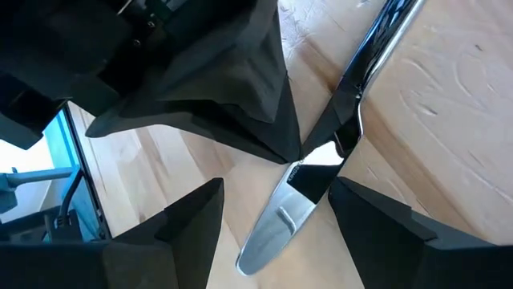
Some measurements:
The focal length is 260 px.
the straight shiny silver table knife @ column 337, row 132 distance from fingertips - 3 cm
